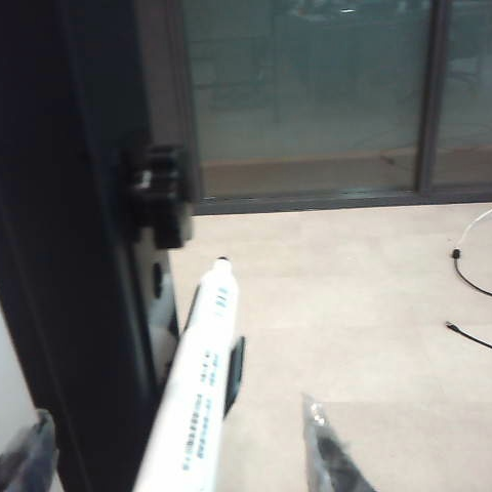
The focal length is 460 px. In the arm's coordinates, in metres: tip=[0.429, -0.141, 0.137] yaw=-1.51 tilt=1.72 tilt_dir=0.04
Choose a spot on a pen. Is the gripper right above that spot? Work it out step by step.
Pen: at (201, 380)
Going straight down, the gripper lands at: (180, 435)
Error right in the image ≈ 0.004 m
Error up in the image ≈ 0.017 m
Image right, in the arm's axes = (cos(yaw), sin(yaw)) = (cos(-1.51), sin(-1.51)) = (0.061, -0.998)
Image up, in the arm's axes = (-sin(yaw), cos(yaw)) = (0.998, 0.061)
Move = error right × image right + error up × image up = 0.004 × (0.061, -0.998) + 0.017 × (0.998, 0.061) = (0.017, -0.003) m
Goal = tip + move = (0.429, -0.141) + (0.017, -0.003) = (0.446, -0.144) m
Length of the move = √(0.017² + (-0.003)²) = 0.017 m
Lined up (within 0.02 m)? 0.017 < 0.02, so yes
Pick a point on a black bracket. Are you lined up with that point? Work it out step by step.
Black bracket: at (160, 205)
Going straight down, the gripper lands at: (180, 435)
Error right in the image ≈ 0.001 m
Error up in the image ≈ 0.010 m
Image right, in the arm's axes = (cos(yaw), sin(yaw)) = (cos(-1.51), sin(-1.51)) = (0.061, -0.998)
Image up, in the arm's axes = (-sin(yaw), cos(yaw)) = (0.998, 0.061)
Move = error right × image right + error up × image up = 0.001 × (0.061, -0.998) + 0.010 × (0.998, 0.061) = (0.010, 0.000) m
Goal = tip + move = (0.429, -0.141) + (0.010, 0.000) = (0.439, -0.141) m
Length of the move = √(0.010² + 0.000²) = 0.010 m
Lined up (within 0.02 m)? 0.010 < 0.02, so yes
